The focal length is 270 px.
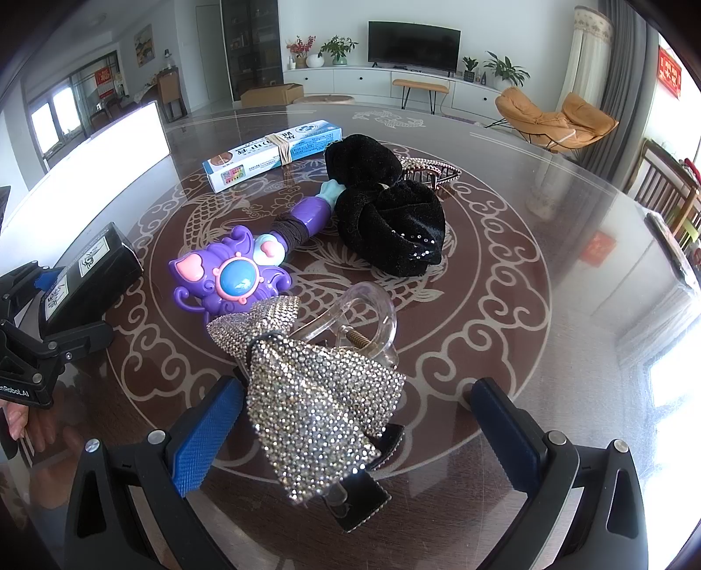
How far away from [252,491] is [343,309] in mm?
95

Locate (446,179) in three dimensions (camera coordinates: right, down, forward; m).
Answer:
(0.082, -0.110, 0.216)

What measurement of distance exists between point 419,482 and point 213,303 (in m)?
0.118

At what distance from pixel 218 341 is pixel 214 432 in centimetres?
3.4

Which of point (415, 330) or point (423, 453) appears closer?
point (423, 453)

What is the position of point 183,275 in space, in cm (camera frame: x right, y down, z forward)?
(-7.6, -1.2, 10.1)

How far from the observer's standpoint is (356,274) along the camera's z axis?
154 millimetres

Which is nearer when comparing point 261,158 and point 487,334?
point 487,334

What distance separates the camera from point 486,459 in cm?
9.4

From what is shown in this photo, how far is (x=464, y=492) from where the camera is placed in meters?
0.086

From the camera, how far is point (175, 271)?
10.0cm

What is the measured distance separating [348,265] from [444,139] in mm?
266

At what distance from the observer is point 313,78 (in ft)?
6.812

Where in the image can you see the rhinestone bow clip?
(316,394)

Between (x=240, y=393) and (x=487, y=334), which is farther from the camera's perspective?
(x=487, y=334)

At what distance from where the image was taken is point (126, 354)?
0.119m

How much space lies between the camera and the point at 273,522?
79 mm

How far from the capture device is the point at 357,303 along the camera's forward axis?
14.2cm
